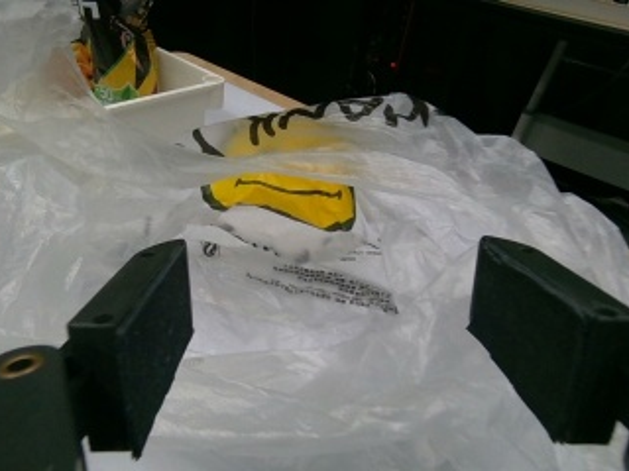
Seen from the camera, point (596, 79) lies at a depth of 1.566m.
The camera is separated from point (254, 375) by 0.221m.
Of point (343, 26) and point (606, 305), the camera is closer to point (606, 305).
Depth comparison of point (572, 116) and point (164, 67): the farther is point (572, 116).
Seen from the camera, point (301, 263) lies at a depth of 0.272m.
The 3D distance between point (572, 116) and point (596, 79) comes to 0.154m.
